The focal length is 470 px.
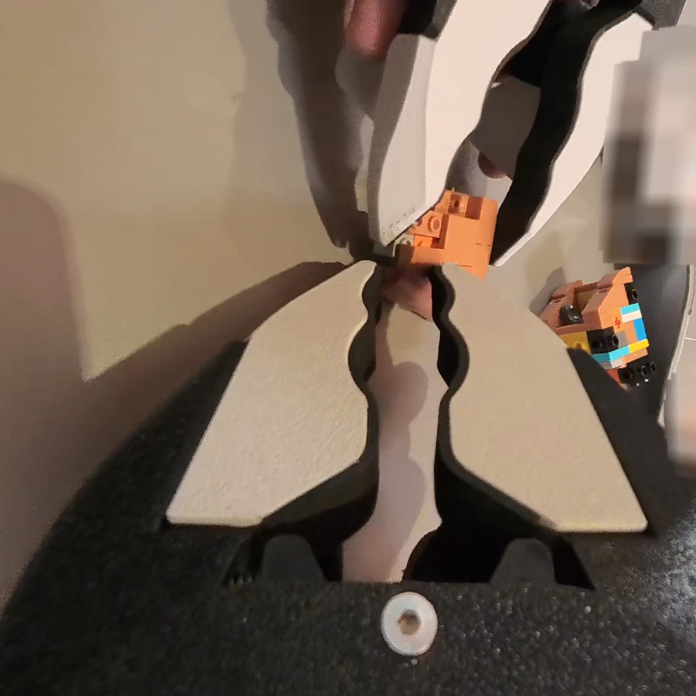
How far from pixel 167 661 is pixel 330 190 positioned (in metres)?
0.137

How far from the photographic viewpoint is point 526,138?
6.19 inches

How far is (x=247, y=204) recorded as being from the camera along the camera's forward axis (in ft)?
0.474

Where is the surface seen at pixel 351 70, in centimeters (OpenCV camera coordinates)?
(0.2, -8.7, 13.8)

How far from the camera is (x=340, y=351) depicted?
0.095 m

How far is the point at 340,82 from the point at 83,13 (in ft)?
0.232

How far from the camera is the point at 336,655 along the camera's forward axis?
0.170 feet

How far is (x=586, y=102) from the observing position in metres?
0.133

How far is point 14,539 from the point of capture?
114 millimetres

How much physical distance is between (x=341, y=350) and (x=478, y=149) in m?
0.134

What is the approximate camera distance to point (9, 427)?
0.115 m

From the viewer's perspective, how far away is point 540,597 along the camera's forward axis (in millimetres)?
53

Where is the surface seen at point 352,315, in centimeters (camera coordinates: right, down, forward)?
(0.2, -0.8, 10.4)

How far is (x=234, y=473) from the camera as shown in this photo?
0.075 metres

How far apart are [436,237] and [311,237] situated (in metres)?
0.041

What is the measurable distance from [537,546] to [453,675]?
0.020m

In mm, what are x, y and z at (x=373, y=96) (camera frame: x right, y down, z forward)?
(8, -74, 129)
